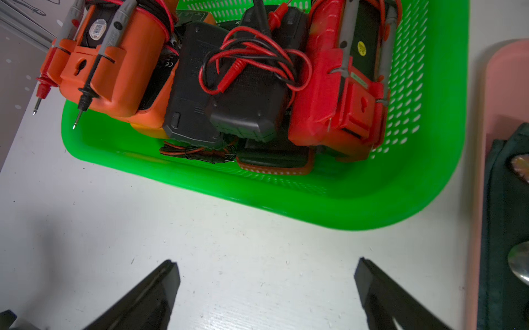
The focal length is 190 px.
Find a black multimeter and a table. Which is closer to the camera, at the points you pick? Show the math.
Black multimeter: at (194, 85), depth ≈ 18.5 cm
Table: at (200, 256), depth ≈ 23.3 cm
Depths: 18.5 < 23.3
Closer to the camera: black multimeter
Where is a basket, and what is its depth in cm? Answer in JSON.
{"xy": [429, 177], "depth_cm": 10.4}
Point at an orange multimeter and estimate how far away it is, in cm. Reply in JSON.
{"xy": [114, 71], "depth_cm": 16.4}
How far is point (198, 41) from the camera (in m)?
0.188
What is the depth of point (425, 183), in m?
0.104
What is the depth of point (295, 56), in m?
0.155
